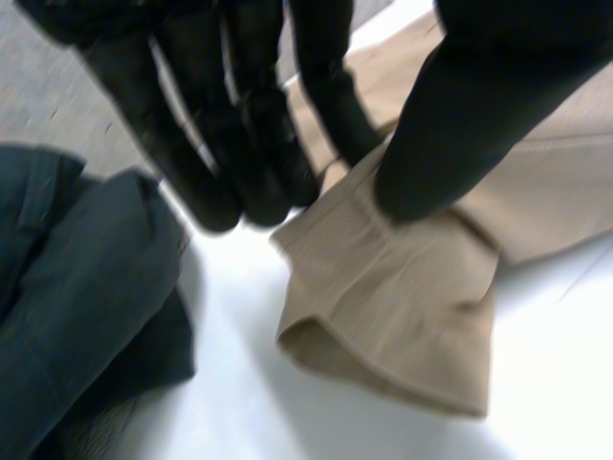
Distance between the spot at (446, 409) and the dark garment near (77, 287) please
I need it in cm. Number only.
18.9
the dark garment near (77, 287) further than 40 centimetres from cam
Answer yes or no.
no
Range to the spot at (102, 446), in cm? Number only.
23.0
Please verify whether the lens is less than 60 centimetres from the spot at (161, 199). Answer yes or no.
yes
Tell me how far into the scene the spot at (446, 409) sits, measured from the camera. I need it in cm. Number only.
17.2
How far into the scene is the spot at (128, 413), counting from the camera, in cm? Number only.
24.5
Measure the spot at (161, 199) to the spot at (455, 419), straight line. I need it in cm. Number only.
21.7
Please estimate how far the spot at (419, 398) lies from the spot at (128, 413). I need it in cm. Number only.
18.7
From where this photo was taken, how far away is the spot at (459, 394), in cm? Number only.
15.8
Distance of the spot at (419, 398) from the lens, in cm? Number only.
18.1
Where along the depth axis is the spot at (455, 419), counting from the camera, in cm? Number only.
16.7
